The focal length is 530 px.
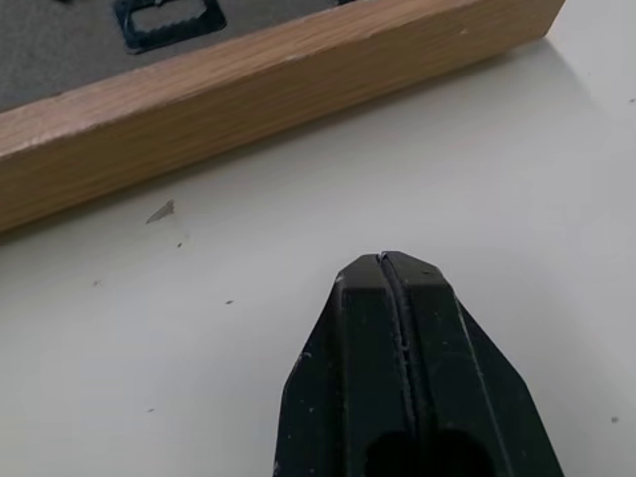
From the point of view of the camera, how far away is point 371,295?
0.244 ft

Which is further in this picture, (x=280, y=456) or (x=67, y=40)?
(x=67, y=40)

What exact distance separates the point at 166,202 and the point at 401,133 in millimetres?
59

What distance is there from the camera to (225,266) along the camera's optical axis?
114mm

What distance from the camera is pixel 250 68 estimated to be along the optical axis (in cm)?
10.7

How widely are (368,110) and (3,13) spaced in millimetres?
88

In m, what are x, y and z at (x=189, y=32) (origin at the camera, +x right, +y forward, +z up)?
(-0.028, 0.115, 0.046)

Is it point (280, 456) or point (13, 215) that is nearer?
point (280, 456)

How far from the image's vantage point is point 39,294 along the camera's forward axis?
0.366 ft

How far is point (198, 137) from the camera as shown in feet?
0.377

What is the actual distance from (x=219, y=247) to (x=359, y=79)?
0.050 meters

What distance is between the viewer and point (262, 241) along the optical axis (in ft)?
0.383

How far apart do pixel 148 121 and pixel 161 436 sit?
2.41 inches

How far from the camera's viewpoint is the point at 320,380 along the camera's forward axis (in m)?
0.067

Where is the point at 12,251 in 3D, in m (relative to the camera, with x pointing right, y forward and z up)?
(-0.067, 0.115, -0.003)

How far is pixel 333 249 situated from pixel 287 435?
5.9 cm

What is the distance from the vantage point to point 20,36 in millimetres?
115

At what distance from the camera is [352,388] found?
0.062 meters

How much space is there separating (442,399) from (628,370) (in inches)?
2.55

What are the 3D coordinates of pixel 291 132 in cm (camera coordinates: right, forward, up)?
(-0.6, 12.9, 2.6)
